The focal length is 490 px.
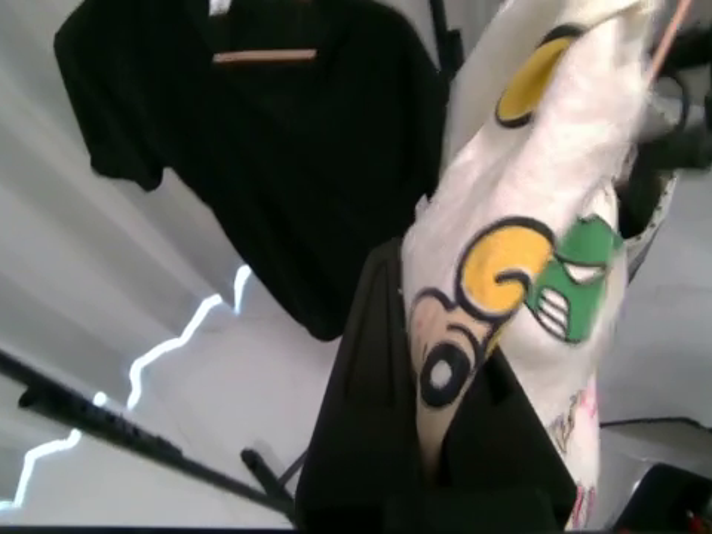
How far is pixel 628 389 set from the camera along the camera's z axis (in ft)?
3.418

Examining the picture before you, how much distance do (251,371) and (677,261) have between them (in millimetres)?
1150

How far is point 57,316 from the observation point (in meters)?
1.217

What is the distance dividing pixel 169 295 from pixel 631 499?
120.9 cm

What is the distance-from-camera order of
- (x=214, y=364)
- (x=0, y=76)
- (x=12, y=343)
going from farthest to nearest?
(x=214, y=364) > (x=12, y=343) > (x=0, y=76)

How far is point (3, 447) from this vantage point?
1.288m

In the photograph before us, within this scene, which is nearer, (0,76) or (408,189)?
(408,189)

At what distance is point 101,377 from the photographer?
4.454 feet

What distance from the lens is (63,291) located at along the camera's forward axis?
119.9 centimetres

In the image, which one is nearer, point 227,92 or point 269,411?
point 227,92

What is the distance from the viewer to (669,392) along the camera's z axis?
101.1 centimetres

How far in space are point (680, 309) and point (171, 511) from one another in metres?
1.314

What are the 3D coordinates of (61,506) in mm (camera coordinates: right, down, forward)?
(-775, 631, 1269)

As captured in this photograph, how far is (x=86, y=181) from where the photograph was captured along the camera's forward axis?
1095 mm

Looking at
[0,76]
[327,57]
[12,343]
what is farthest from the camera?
[12,343]

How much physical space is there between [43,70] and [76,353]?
71.1 centimetres

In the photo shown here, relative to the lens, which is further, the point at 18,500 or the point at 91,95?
the point at 18,500

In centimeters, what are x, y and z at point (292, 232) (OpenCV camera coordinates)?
(-9.1, -5.1, 70.6)

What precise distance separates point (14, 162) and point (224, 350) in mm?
707

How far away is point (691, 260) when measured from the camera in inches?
46.11

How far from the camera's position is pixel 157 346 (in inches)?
57.82

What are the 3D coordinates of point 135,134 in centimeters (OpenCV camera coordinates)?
(-28.0, -16.9, 61.7)

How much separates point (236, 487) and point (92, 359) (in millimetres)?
691
